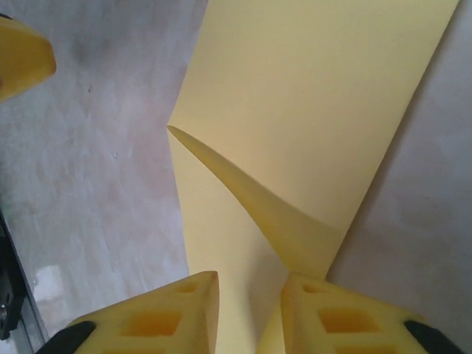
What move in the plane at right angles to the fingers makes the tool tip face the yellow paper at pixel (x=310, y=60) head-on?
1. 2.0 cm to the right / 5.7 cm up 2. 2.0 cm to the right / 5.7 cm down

1

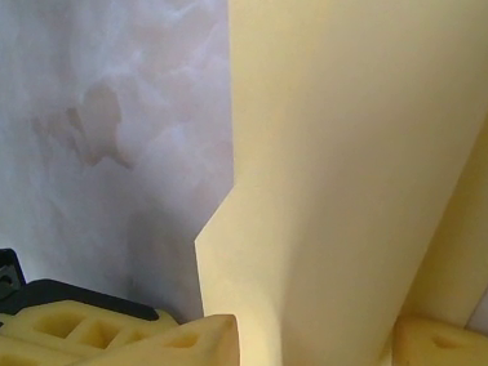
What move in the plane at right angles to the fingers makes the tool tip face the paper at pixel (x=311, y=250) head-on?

0.1 cm to the left / 1.5 cm up

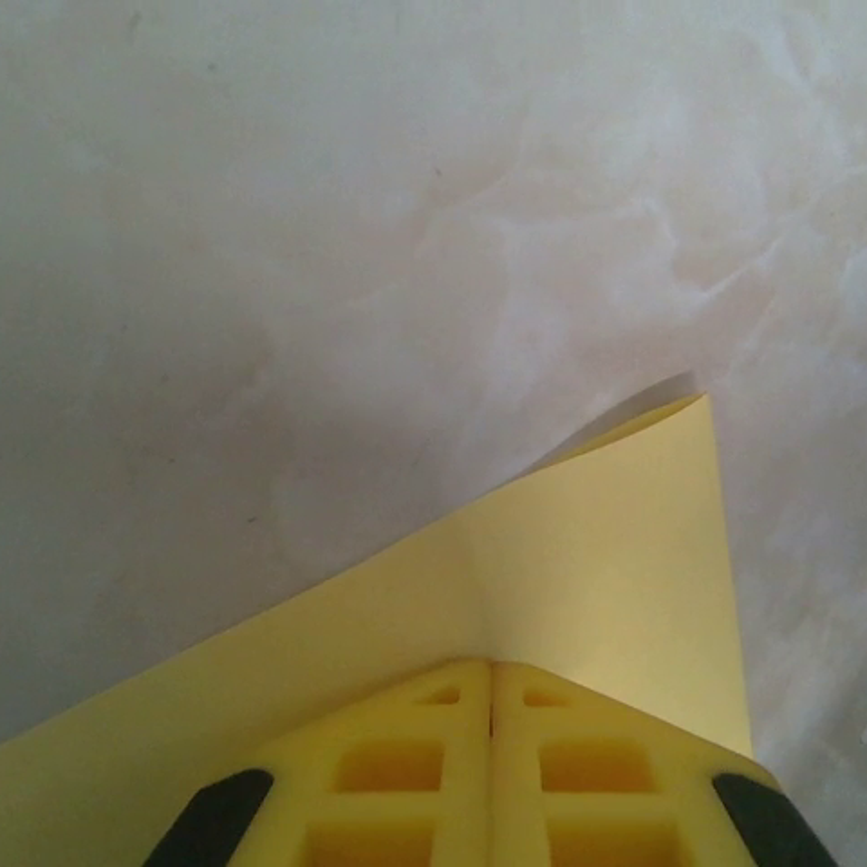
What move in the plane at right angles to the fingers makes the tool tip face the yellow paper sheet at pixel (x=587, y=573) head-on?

1.4 cm to the right / 1.1 cm up

